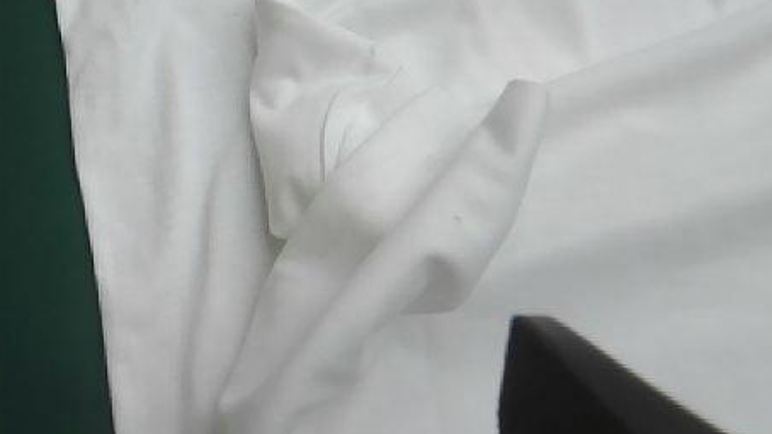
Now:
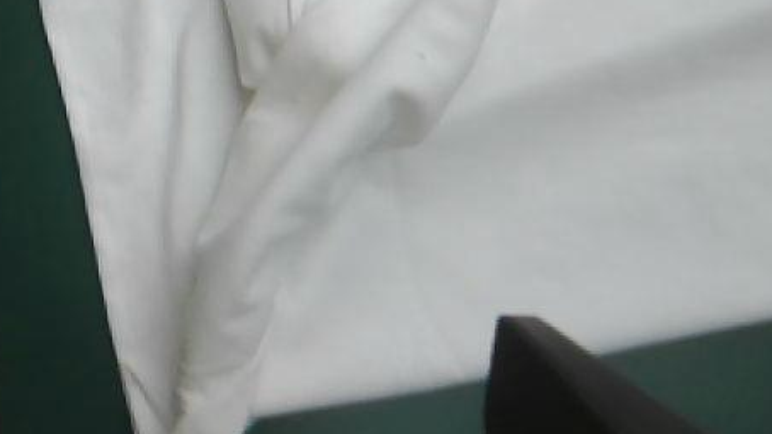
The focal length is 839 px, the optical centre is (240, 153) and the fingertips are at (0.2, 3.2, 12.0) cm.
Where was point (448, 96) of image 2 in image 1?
[484, 261]
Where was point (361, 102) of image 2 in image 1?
[396, 265]
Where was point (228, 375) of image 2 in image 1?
out of view
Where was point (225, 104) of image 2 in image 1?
[253, 253]
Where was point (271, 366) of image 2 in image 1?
out of view
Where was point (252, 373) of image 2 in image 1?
out of view
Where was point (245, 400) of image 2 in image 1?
out of view
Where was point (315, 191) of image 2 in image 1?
[346, 358]
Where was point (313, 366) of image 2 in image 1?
out of view
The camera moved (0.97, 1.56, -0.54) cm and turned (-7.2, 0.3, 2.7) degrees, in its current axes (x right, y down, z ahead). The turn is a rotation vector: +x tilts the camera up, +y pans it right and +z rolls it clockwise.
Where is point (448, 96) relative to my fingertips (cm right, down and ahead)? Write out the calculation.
In image 1: (484, 261)
Lens distortion: small
Without the rotation = (484, 261) rotated by (7.2, -0.3, -2.7) degrees = (480, 144)
Disparity in y = 144 - 96 = 48 px
Pixels from centre = 144 - 153 = -9 px
Depth = (focal length * move down - pixels from centre * move ahead) / disparity = (839 * 1.56 - (-9) * (-0.54)) / 48 = (1308.84 - 4.86) / 48 = 1303.98 / 48 = 27.2 cm
Right of the camera = (x - centre x) * depth / focal length = (448 - 240) * 27.2 / 839 = 6.7 cm
Down from the camera = (y - centre y) * depth / focal length = (96 - 153) * 27.2 / 839 = -1.8 cm
From the fingertips = (right, down, depth) - fingertips = (6.7, -1.8, 27.2) - (0.2, 3.2, 12.0) = (6.5, -5.0, 15.2) cm
Would the fingertips close on that exact spot? no
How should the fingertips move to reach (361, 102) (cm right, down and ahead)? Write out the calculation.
In image 1: (396, 265)
Lens distortion: small
Without the rotation = (396, 265) rotated by (7.2, -0.3, -2.7) degrees = (393, 152)
Disparity in y = 152 - 102 = 50 px
Pixels from centre = 152 - 153 = -1 px
Depth = (focal length * move down - pixels from centre * move ahead) / disparity = (839 * 1.56 - (-1) * (-0.54)) / 50 = (1308.84 - 0.54) / 50 = 1308.3 / 50 = 26.2 cm
Right of the camera = (x - centre x) * depth / focal length = (361 - 240) * 26.2 / 839 = 3.8 cm
Down from the camera = (y - centre y) * depth / focal length = (102 - 153) * 26.2 / 839 = -1.6 cm
From the fingertips = (right, down, depth) - fingertips = (3.8, -1.6, 26.2) - (0.2, 3.2, 12.0) = (3.6, -4.8, 14.2) cm
Would the fingertips close on that exact spot? no
